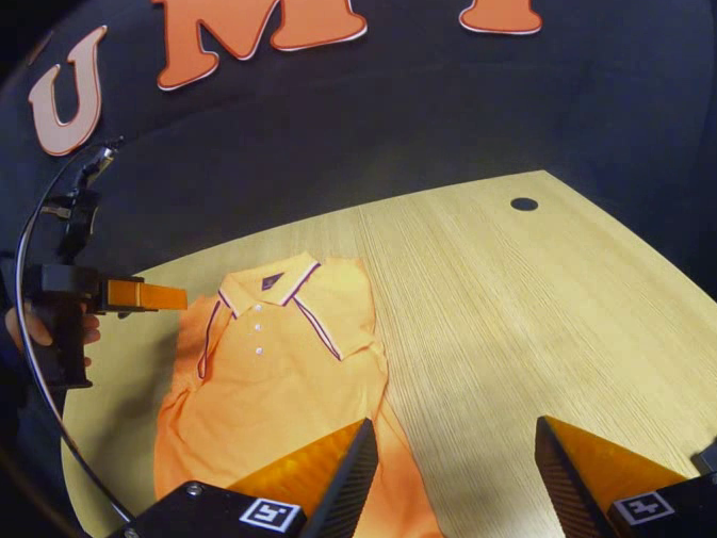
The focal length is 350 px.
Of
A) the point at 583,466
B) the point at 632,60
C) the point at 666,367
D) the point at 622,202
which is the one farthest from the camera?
the point at 622,202

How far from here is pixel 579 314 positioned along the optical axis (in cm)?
34.9

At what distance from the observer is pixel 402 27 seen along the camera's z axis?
0.413m

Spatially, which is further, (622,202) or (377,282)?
(622,202)

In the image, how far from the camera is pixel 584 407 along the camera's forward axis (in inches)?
10.03

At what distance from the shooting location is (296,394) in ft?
1.162

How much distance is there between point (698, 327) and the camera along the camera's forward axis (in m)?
0.262

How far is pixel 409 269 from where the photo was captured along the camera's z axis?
49.9 centimetres

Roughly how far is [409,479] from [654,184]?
2.716 ft

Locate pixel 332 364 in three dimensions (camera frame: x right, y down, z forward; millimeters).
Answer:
(-33, 123, 379)

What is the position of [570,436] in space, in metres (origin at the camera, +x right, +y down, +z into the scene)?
(0.079, 0.076, 0.101)

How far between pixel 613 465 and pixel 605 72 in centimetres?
75.5

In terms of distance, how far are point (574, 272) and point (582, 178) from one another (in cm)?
40.2

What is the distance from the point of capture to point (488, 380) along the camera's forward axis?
12.51 inches

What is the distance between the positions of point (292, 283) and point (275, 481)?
432 millimetres

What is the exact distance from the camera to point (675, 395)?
216 mm

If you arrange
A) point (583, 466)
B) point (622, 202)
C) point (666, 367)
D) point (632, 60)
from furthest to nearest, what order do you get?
point (622, 202) → point (632, 60) → point (666, 367) → point (583, 466)

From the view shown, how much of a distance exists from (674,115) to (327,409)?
34.70 inches

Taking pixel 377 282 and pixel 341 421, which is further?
pixel 377 282

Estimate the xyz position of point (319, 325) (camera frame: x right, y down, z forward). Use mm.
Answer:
(-52, 80, 430)

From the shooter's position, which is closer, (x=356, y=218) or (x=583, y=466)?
(x=583, y=466)

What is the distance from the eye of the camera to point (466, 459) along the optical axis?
255 mm

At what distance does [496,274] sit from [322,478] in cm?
41.3
